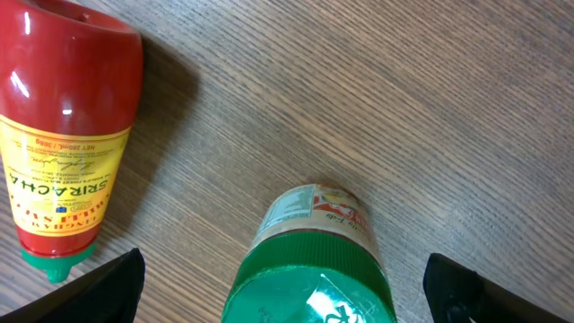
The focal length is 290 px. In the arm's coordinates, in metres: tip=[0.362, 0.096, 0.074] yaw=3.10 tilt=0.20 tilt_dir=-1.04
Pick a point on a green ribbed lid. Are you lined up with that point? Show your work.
Green ribbed lid: at (311, 281)
Going straight down, the gripper lands at: (288, 242)
Offset right in the image: about 0.009 m
Offset up in the image: about -0.008 m
Image right, in the arm's axes = (cos(yaw), sin(yaw)) = (cos(3.10), sin(3.10)) = (-0.999, 0.042)
Image up, in the arm's axes = (-sin(yaw), cos(yaw)) = (-0.042, -0.999)
Move = offset right * image right + offset up * image up = 0.009 * (-0.999, 0.042) + (-0.008) * (-0.042, -0.999) = (-0.009, 0.008) m
Target = tip + move = (0.362, 0.096) + (-0.009, 0.008) = (0.353, 0.104) m
Length of the move = sqrt((-0.009)^2 + 0.008^2) = 0.012 m
Lined up (within 0.02 m)? 0.012 < 0.02, so yes
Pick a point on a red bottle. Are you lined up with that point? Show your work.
Red bottle: at (70, 49)
Going straight down, the gripper lands at: (288, 242)
Offset right in the image: about -0.096 m
Offset up in the image: about 0.071 m
Image right, in the arm's axes = (cos(yaw), sin(yaw)) = (cos(3.10), sin(3.10)) = (-0.999, 0.042)
Image up, in the arm's axes = (-sin(yaw), cos(yaw)) = (-0.042, -0.999)
Move = offset right * image right + offset up * image up = -0.096 * (-0.999, 0.042) + 0.071 * (-0.042, -0.999) = (0.093, -0.075) m
Target = tip + move = (0.362, 0.096) + (0.093, -0.075) = (0.455, 0.021) m
Length of the move = sqrt(0.093^2 + (-0.075)^2) = 0.119 m
Lined up (within 0.02 m)? 0.119 >= 0.02, so no
